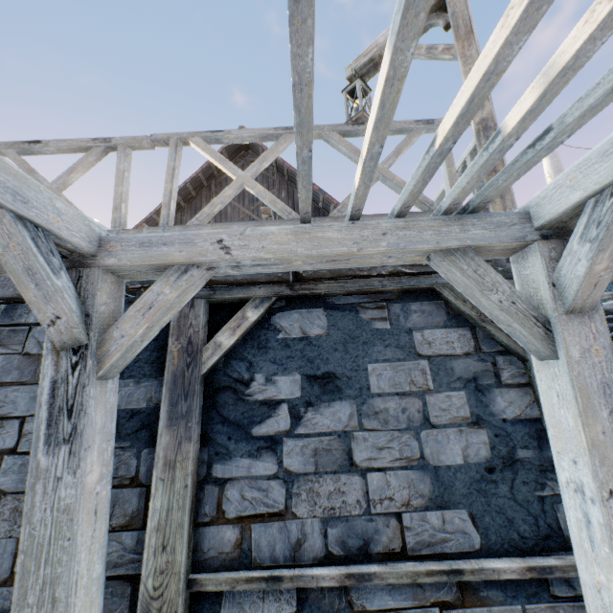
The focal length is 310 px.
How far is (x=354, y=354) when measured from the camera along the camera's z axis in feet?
8.01

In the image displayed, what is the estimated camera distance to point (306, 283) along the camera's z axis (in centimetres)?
257

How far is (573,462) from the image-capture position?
1599 mm

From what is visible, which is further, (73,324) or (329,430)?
(329,430)

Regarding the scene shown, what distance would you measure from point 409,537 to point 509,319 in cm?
152

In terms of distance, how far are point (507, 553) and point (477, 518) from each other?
0.77 ft

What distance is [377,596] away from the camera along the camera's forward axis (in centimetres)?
187

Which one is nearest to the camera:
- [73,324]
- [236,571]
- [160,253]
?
[73,324]

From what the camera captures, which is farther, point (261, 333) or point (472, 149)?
point (472, 149)

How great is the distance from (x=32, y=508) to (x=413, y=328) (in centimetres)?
255

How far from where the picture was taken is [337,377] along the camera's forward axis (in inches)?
93.5

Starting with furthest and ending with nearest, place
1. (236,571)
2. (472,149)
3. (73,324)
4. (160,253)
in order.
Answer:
(472,149), (236,571), (160,253), (73,324)

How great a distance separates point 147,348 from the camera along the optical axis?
2.49 metres

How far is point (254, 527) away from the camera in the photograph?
2.01m

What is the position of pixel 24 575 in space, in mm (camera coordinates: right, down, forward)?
(-1291, 1230, 1403)

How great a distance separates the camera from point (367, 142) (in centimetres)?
120

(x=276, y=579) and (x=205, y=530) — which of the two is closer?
(x=276, y=579)

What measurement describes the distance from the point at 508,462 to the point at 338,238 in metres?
1.95

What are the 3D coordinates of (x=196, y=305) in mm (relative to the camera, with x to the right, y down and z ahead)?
(-894, -12, 2498)

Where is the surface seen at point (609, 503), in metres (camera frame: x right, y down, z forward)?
(1.44, 0.93, 1.45)

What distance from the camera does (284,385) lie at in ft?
7.74

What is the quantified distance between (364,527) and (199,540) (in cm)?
108

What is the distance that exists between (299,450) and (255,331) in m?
0.96
